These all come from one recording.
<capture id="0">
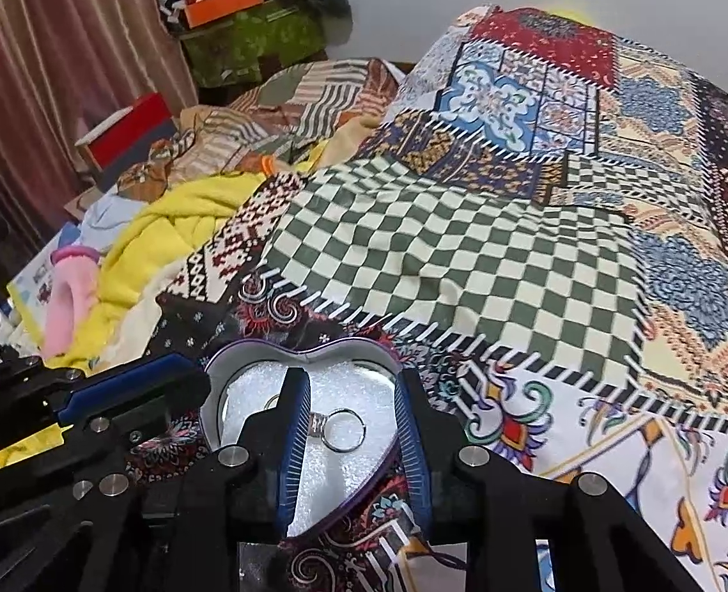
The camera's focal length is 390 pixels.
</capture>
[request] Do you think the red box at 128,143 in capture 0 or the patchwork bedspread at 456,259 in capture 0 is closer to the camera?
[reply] Looking at the red box at 128,143 in capture 0 and the patchwork bedspread at 456,259 in capture 0, the camera sits closer to the patchwork bedspread.
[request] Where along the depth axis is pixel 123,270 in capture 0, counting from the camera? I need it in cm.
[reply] Seen from the camera, pixel 123,270 in capture 0 lies at a depth of 38.7 centimeters.
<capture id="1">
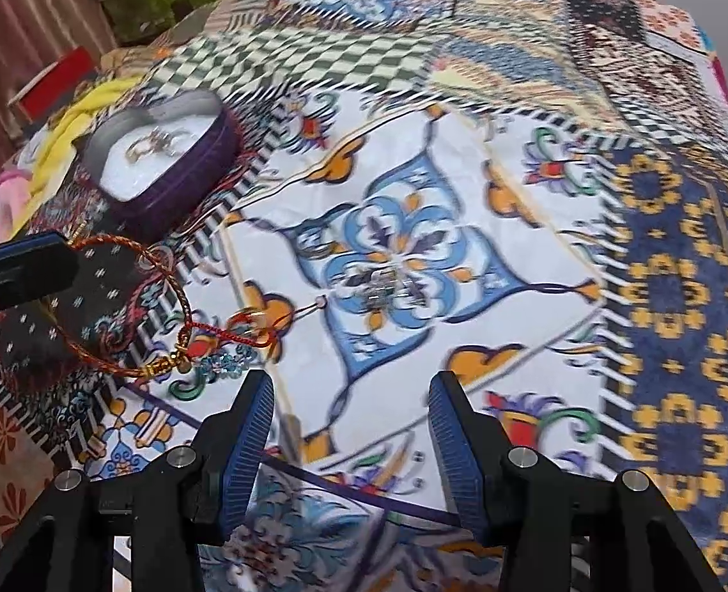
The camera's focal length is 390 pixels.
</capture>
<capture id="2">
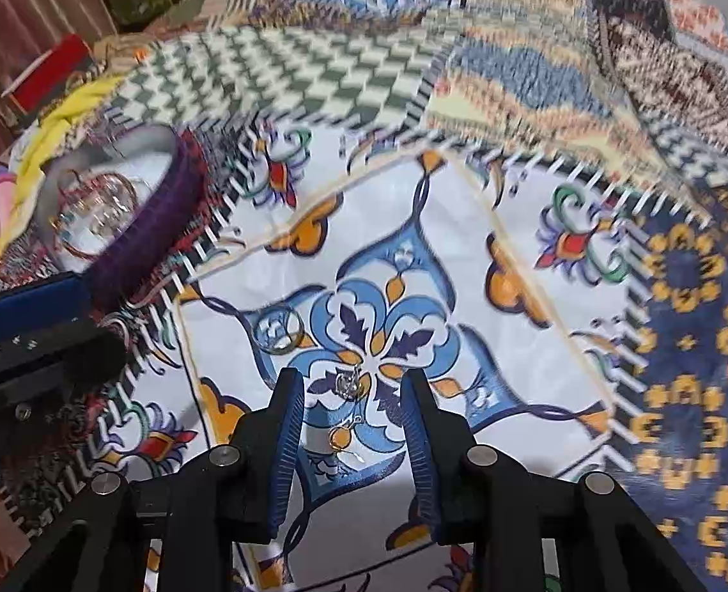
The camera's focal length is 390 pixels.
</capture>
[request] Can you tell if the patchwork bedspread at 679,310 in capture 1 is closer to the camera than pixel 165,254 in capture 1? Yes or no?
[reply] Yes
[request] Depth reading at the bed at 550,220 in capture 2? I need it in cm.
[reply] Along the camera's viewing axis, the bed at 550,220 in capture 2 is 15.2 centimeters out.
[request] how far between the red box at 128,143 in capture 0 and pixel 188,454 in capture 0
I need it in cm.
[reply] A straight line from the red box at 128,143 in capture 0 to pixel 188,454 in capture 0 would be 102.4 centimeters long.
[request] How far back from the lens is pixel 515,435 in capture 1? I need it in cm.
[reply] Seen from the camera, pixel 515,435 in capture 1 lies at a depth of 11.7 centimeters.
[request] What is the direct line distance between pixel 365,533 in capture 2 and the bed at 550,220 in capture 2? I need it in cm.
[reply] Going straight from pixel 365,533 in capture 2 to the bed at 550,220 in capture 2 covers 14.2 centimeters.
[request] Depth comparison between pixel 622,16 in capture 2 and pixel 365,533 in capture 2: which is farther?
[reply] Depth comparison of pixel 622,16 in capture 2 and pixel 365,533 in capture 2: the farther is pixel 622,16 in capture 2.
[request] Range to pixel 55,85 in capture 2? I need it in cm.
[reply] The range from the camera to pixel 55,85 in capture 2 is 73.6 centimeters.
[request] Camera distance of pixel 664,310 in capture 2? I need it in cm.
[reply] The camera is separated from pixel 664,310 in capture 2 by 12.7 centimeters.
